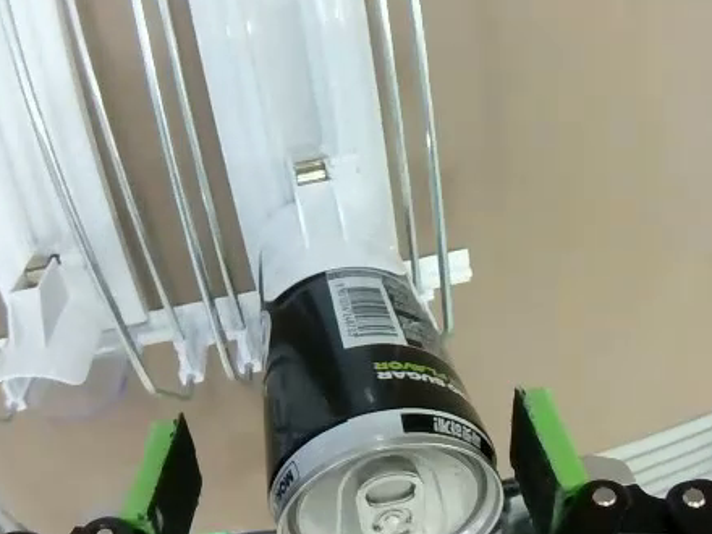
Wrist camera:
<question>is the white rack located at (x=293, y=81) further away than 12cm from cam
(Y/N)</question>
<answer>Y</answer>
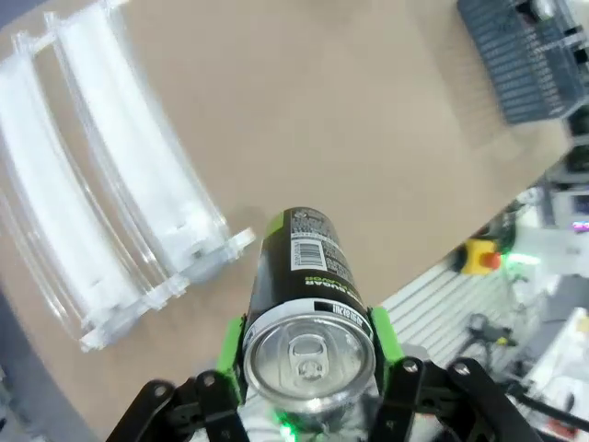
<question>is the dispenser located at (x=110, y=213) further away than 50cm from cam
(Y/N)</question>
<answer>N</answer>
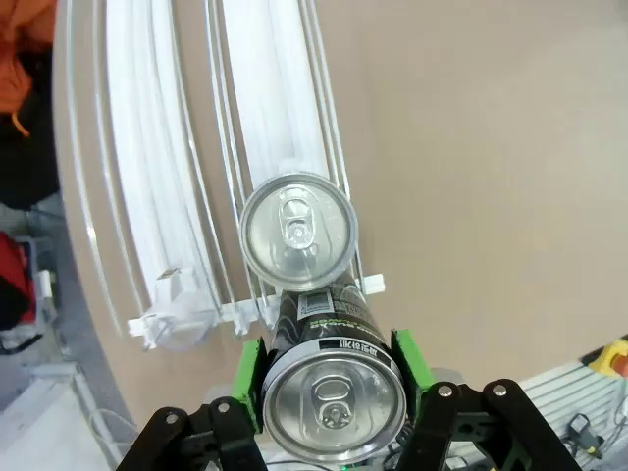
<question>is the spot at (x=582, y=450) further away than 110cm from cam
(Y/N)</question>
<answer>N</answer>
